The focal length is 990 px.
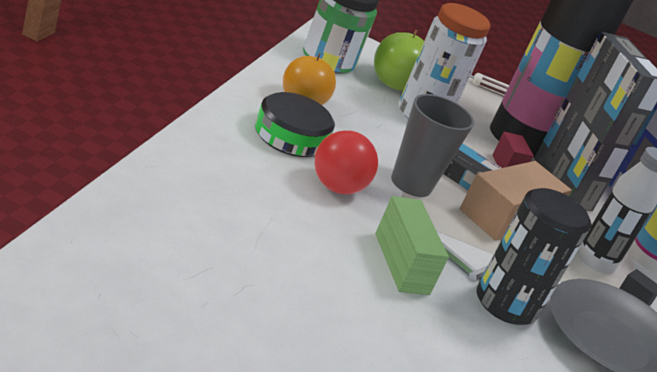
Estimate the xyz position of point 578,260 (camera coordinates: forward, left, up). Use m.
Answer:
(1.089, -0.275, -0.082)

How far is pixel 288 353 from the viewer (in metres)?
0.81

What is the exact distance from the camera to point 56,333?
0.75 metres

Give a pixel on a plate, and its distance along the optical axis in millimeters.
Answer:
(607,324), 996 millimeters

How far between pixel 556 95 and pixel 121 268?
2.031 ft

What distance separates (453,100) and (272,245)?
38.5 cm

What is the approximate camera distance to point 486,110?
1.33 m

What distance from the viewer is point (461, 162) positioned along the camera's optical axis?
1.14 meters

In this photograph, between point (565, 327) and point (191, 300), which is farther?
point (565, 327)

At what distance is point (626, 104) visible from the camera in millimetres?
1105

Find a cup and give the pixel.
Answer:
(430,143)

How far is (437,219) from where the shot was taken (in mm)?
1062

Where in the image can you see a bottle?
(622,215)

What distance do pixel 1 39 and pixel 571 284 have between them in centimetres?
190.0

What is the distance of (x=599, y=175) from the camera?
1.16 metres

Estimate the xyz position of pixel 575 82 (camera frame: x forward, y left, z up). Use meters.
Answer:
(1.197, -0.299, 0.126)

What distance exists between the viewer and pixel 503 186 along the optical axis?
1.06 meters

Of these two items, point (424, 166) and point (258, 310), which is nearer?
point (258, 310)

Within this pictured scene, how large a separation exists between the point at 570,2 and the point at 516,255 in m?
0.39

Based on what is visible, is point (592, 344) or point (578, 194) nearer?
point (592, 344)

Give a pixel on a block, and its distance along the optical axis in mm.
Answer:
(640, 286), 1043 mm
